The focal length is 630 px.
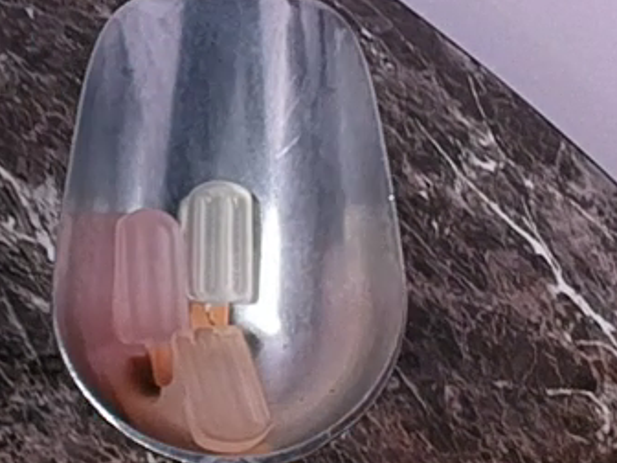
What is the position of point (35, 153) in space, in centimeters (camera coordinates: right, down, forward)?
(-13.4, -3.8, 28.8)

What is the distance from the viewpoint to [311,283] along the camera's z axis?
0.331 ft

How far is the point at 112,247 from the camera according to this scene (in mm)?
97

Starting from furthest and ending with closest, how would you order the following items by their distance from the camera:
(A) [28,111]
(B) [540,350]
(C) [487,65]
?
(C) [487,65] → (B) [540,350] → (A) [28,111]

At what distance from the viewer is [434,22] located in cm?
51.9

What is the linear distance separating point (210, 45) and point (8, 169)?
0.206 m

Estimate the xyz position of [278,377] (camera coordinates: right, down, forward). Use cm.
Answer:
(-0.4, 2.2, 9.5)

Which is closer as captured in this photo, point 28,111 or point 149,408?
point 149,408

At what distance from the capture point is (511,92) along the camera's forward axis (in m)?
0.489

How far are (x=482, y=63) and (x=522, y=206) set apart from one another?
0.163 meters

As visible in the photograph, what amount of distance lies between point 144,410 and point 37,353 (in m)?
0.180

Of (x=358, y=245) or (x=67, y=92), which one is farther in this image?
(x=67, y=92)

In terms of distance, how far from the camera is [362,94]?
115mm

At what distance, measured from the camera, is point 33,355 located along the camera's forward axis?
0.241 meters

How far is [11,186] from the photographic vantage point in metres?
0.274

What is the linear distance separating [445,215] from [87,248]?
0.310m

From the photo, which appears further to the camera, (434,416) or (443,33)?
(443,33)

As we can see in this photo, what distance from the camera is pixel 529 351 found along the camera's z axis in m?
0.355

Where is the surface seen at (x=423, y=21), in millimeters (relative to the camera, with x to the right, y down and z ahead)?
(97, -169, 489)

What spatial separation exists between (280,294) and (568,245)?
0.368 meters

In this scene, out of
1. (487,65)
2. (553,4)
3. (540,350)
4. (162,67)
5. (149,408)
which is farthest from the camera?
(487,65)

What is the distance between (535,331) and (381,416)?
126mm

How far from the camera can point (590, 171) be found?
0.478m
